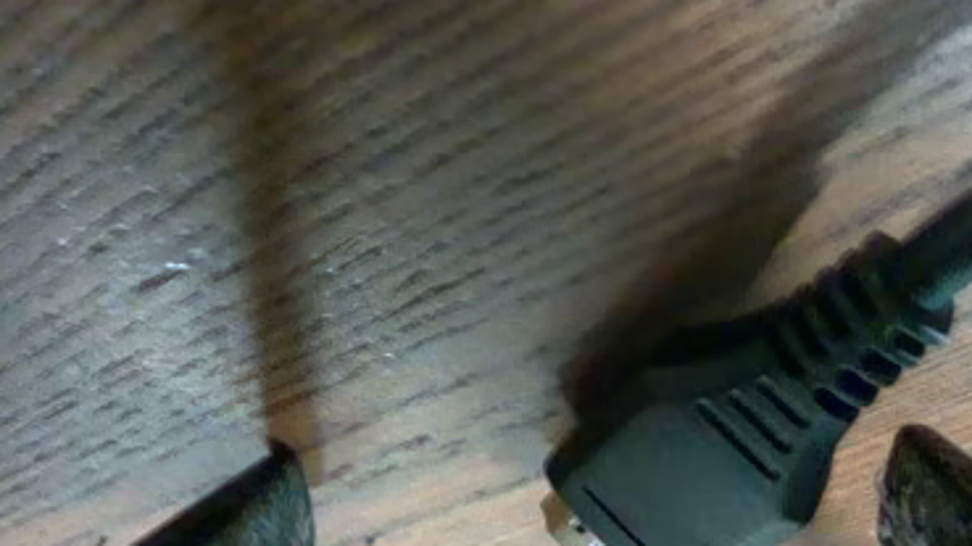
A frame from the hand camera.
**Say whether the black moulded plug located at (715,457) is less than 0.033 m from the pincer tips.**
Yes

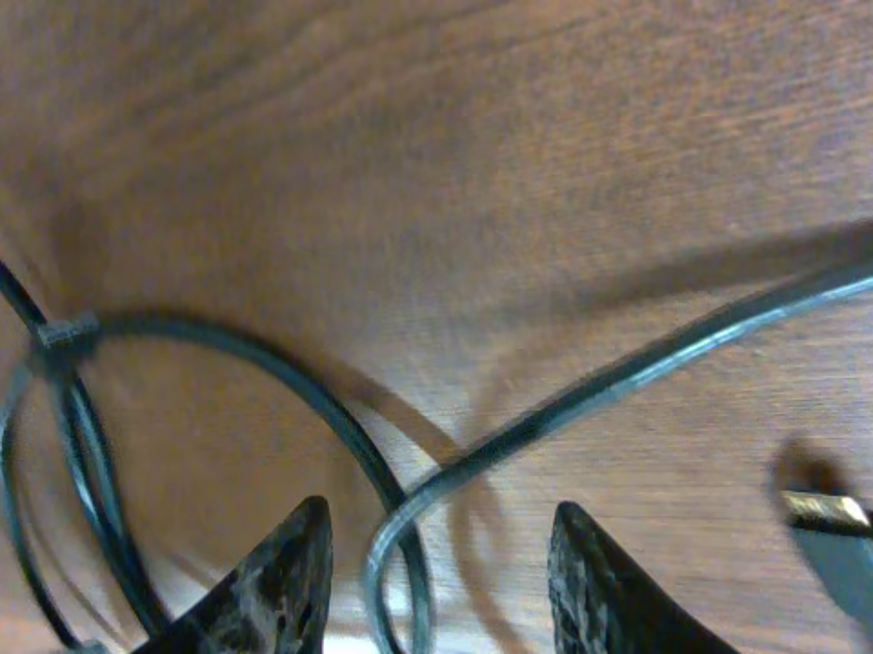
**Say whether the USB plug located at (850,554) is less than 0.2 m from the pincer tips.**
Yes

